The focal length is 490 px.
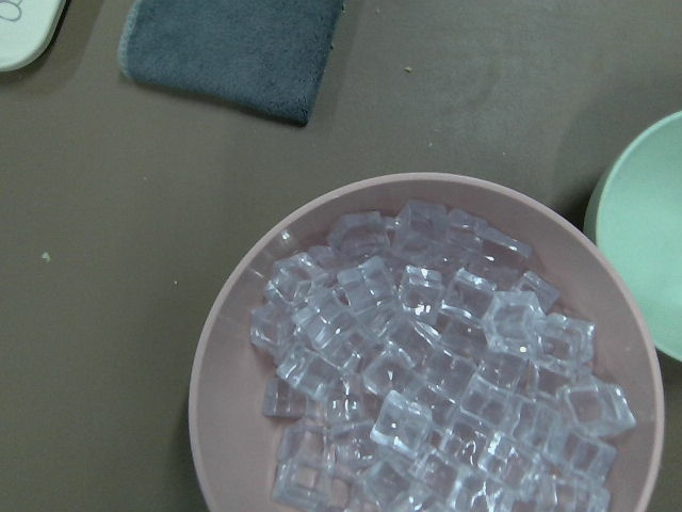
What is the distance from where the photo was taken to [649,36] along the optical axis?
311 mm

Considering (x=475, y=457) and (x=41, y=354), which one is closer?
(x=475, y=457)

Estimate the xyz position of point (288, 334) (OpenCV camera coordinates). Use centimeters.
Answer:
(-2.8, 4.1, 25.3)

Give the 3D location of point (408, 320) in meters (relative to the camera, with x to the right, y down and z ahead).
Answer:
(0.035, 0.035, 0.258)

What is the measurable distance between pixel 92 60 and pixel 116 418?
22.9 cm

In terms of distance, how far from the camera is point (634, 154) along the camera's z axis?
0.26 m

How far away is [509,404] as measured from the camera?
0.821 feet

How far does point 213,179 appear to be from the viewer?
12.31 inches

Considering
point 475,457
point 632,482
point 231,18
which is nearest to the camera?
point 632,482

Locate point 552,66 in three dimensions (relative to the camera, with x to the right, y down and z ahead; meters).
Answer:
(0.133, -0.119, 0.311)

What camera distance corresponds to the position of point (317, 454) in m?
0.26

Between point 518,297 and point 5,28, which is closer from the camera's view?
point 518,297

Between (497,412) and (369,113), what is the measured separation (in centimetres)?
19.1

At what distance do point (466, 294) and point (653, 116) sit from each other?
0.18m

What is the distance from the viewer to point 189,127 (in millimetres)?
314

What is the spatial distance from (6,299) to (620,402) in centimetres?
35.4

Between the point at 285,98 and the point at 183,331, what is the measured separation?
15.8 cm

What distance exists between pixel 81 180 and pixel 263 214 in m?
0.12

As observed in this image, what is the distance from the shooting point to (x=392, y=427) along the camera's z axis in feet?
0.84

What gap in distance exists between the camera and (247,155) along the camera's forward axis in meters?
0.31

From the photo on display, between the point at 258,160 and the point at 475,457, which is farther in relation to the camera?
the point at 258,160

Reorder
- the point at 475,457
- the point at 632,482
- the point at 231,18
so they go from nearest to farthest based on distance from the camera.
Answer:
the point at 632,482 < the point at 475,457 < the point at 231,18

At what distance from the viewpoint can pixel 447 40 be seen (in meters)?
0.31
